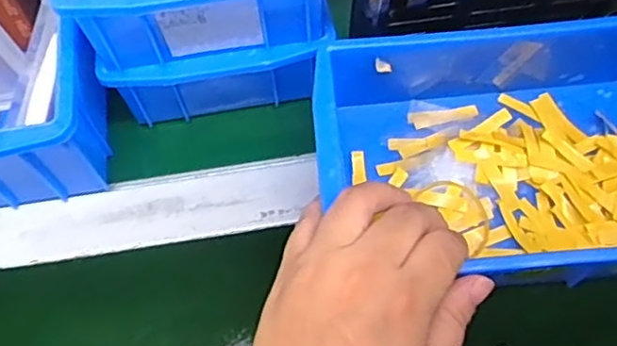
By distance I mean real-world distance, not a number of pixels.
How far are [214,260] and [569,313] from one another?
0.191 metres

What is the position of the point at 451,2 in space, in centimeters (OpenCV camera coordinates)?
(7.5, -8.9, 31.6)

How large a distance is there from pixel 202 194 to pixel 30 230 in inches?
3.89

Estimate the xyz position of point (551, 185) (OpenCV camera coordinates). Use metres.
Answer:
(0.135, 0.007, 0.341)

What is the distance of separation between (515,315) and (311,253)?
0.422 feet

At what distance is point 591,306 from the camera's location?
1.070 ft

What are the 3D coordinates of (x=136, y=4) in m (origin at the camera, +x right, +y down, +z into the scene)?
(-0.078, -0.077, 0.277)

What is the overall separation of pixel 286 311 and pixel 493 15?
7.81 inches

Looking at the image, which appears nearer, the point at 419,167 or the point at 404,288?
the point at 404,288

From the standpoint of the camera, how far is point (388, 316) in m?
0.240

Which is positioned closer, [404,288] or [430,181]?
[404,288]

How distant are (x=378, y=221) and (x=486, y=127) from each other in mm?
123

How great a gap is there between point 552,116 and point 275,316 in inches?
8.20

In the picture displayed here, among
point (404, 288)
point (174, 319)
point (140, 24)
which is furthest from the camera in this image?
point (174, 319)

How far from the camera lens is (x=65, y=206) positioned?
0.361 metres

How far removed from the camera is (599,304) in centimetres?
32.7

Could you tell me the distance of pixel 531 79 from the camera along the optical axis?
37.1cm

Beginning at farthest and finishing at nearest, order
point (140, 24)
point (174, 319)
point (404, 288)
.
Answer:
point (174, 319) > point (140, 24) > point (404, 288)

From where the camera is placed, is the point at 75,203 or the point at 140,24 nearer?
the point at 140,24

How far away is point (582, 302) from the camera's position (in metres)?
0.327

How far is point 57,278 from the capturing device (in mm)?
342

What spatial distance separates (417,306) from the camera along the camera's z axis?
0.804 feet
